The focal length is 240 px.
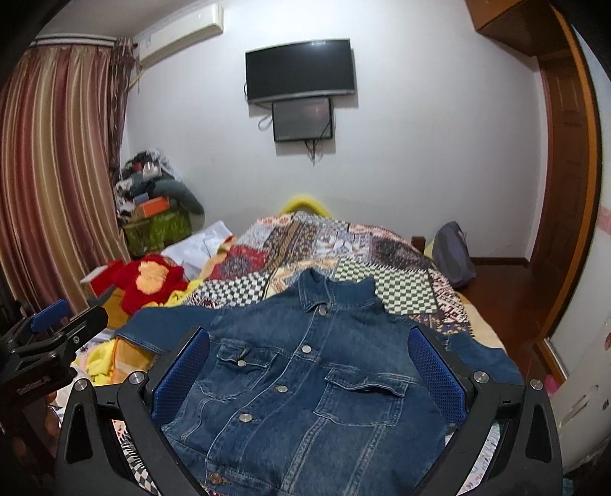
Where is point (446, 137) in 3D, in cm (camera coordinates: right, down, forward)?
(98.3, -85.9, 130.3)

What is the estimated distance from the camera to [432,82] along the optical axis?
3.709 ft

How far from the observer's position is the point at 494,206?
56.97 inches

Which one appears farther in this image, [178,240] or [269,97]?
[178,240]

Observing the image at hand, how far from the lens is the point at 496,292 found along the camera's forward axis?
133.0 cm

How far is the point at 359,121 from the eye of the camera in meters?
1.379

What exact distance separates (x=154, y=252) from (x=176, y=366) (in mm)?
1826

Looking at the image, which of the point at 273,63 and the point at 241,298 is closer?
the point at 241,298

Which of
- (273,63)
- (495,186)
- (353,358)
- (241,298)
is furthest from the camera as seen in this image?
(495,186)

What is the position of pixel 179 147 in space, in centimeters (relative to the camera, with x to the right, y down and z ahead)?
(-108.9, -93.4, 160.9)

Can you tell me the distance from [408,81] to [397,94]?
0.140m

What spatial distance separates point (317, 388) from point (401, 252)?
1.911ft

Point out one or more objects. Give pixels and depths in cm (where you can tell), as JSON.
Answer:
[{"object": "piled-up stand", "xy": [158, 234], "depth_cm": 148.5}, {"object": "patchwork bedspread", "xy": [336, 237], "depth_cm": 90.1}, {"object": "blue denim jacket", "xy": [306, 382], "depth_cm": 35.1}, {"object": "curtain", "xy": [57, 172]}, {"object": "bag", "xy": [455, 252], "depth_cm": 142.6}, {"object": "TV", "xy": [300, 71], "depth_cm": 120.4}]

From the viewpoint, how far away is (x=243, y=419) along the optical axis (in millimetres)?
228

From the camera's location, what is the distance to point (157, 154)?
1586 mm

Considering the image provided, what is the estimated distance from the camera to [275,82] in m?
1.262

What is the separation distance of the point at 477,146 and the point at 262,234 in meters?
1.668

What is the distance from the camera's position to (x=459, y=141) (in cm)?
129.3
